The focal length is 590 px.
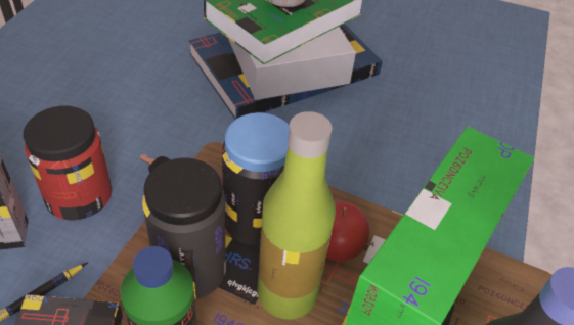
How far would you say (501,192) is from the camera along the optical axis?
1.553 feet

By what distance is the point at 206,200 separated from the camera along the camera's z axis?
0.48m

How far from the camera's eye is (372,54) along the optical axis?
82.2 centimetres

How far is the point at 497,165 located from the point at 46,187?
1.399 ft

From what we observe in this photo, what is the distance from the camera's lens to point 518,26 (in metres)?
0.93

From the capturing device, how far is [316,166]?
42.9 centimetres

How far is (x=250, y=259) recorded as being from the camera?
61.1 cm

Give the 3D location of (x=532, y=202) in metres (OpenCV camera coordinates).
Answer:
(0.683, 0.112, 1.666)

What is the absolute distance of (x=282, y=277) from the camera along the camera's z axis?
1.688ft

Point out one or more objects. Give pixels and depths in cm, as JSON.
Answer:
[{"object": "jar", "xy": [68, 161], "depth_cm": 56.3}, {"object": "bottle", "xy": [297, 222], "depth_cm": 46.0}]

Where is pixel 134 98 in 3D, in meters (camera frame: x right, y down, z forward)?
(-0.199, -0.083, 0.763)

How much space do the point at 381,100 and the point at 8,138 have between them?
473 millimetres

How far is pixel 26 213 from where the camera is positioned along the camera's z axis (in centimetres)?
63.2
